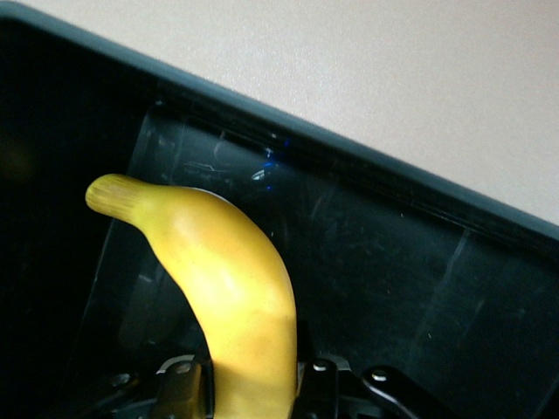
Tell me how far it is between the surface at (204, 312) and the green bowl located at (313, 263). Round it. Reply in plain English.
The camera can't see the green bowl from here.
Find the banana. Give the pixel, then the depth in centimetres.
(227, 298), 12 centimeters
